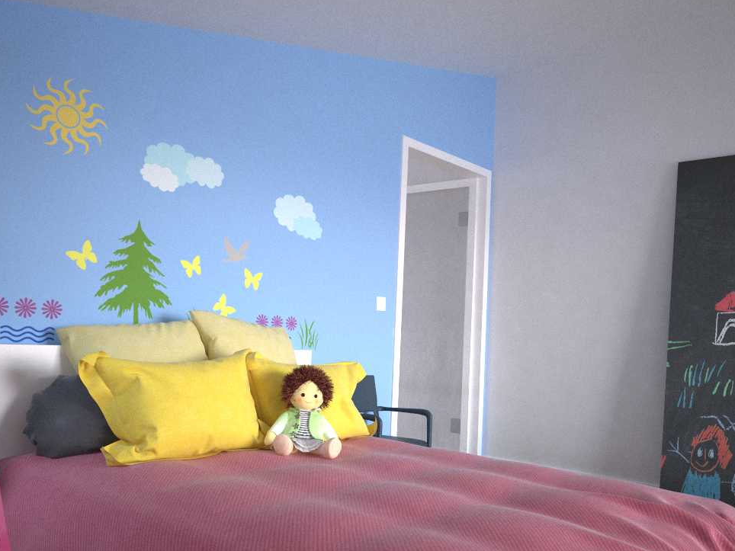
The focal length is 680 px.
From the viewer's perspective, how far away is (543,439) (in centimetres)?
450

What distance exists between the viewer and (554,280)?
4.57 meters

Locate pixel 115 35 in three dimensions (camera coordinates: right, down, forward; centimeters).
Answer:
(-102, -97, 277)

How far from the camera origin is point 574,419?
4.37 metres

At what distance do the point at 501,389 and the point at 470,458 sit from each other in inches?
94.3

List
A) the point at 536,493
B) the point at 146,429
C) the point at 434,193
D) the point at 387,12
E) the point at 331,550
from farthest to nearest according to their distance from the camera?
the point at 434,193 → the point at 387,12 → the point at 146,429 → the point at 536,493 → the point at 331,550

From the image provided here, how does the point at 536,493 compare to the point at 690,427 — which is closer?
the point at 536,493

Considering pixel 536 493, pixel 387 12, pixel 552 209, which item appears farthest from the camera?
pixel 552 209

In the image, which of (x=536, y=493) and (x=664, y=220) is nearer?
(x=536, y=493)

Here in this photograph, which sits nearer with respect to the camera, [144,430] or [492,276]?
[144,430]

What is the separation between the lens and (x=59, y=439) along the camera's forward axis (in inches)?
84.8

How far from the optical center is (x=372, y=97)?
3974 millimetres

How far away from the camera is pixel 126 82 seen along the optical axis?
280cm

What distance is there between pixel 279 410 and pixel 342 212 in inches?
59.9

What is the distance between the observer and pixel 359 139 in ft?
12.7

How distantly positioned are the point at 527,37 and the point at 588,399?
7.38 ft

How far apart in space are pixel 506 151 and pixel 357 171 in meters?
1.53

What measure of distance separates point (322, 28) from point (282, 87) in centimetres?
36

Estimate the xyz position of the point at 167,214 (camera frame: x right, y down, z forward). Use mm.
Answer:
(-864, -262, 2923)

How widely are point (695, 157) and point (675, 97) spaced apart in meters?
0.40

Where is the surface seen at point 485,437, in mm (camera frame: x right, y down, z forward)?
(844, 1158, 4790)

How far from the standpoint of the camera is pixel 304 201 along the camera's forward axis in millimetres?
3540

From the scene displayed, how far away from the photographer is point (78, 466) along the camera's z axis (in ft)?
6.77
